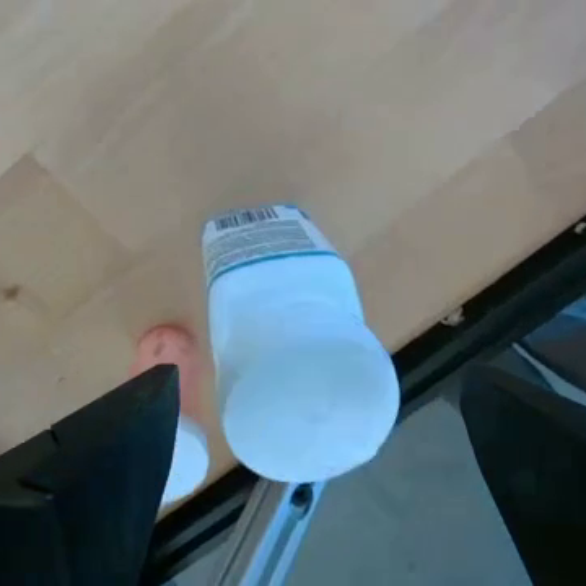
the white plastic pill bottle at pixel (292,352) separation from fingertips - 0.9 cm
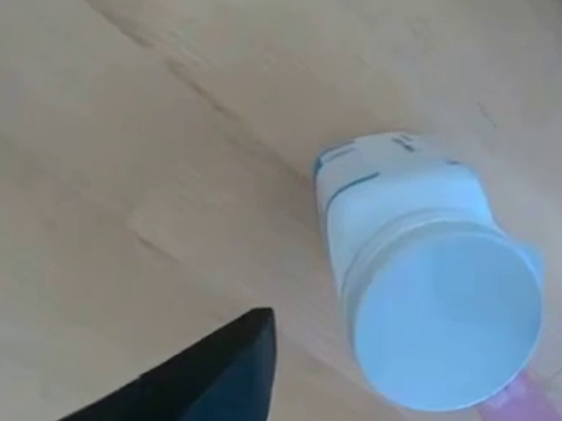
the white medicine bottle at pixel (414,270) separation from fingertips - 1.6 cm
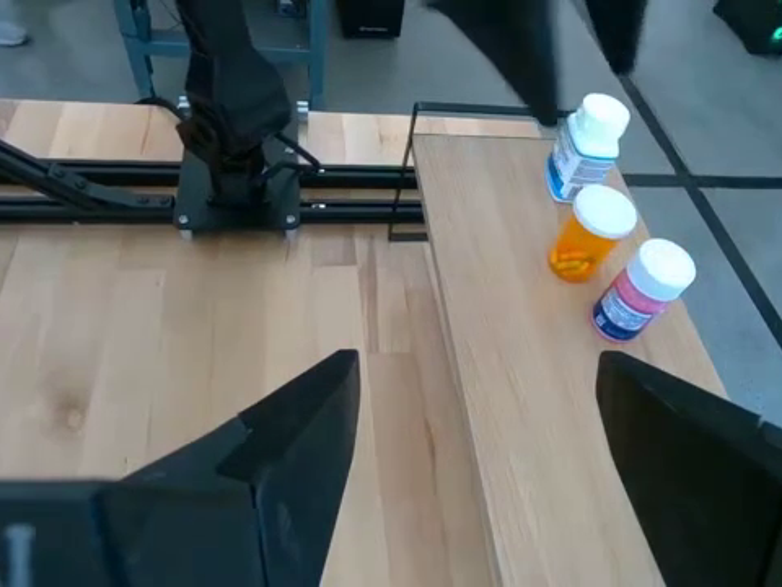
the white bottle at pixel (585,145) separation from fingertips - 36.2 cm
